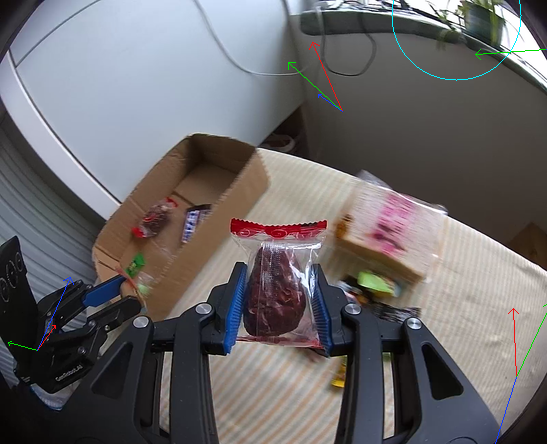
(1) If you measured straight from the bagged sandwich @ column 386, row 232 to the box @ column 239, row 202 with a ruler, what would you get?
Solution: About 6.3 inches
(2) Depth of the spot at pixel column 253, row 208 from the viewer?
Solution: About 10.8 inches
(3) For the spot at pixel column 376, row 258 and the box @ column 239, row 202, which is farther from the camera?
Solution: The box @ column 239, row 202
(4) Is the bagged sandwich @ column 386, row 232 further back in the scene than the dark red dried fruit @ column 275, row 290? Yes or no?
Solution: Yes
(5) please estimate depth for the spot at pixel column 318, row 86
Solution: About 21.7 inches
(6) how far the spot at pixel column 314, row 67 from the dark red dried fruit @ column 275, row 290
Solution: About 24.8 inches
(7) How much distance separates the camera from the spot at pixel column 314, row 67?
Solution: About 19.5 inches
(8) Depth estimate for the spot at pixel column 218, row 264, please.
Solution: About 9.5 inches
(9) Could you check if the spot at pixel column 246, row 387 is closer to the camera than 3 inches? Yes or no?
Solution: No
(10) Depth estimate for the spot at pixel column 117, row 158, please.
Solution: About 10.6 inches
